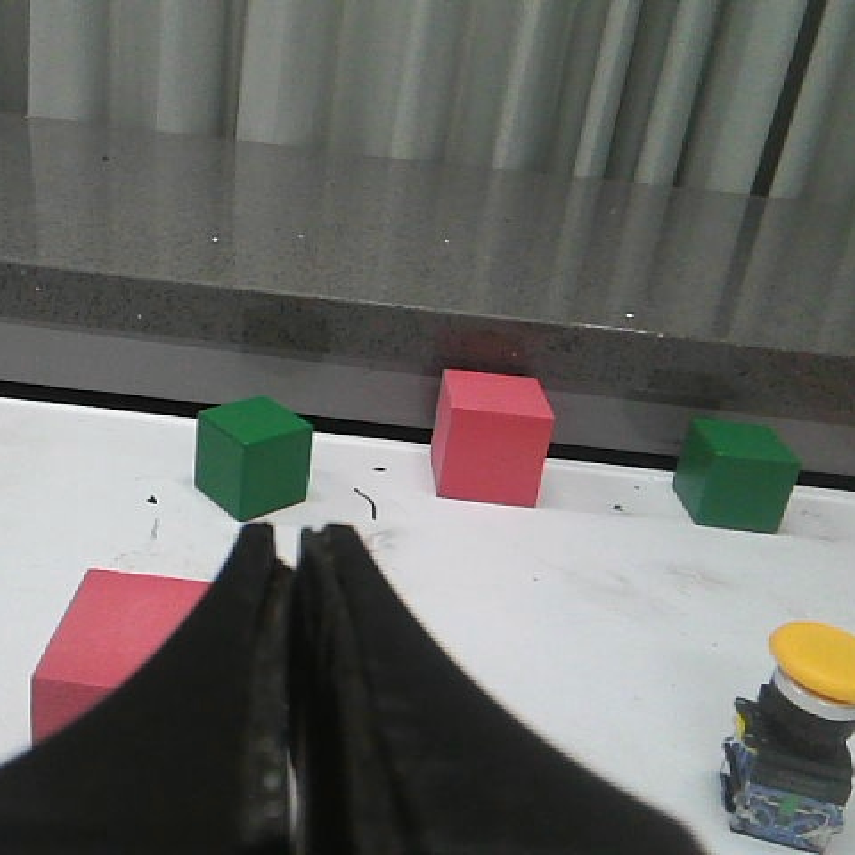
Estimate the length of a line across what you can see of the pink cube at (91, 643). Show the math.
Actual span ~ 6.3 cm
Edges: (30, 713), (154, 573)
Span in pixels = sqrt((154 - 30)**2 + (713 - 573)**2) = 187 px
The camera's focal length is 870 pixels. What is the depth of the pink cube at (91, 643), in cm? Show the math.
Distance = focal length * actual span / span in pixels = 870 * 6.3 / 187 = 29.3 cm
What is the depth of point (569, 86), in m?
1.090
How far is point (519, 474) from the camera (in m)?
0.514
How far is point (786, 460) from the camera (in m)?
0.505
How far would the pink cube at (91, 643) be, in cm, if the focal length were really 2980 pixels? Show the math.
Distance = focal length * actual span / span in pixels = 2980 * 6.3 / 187 = 100.4 cm
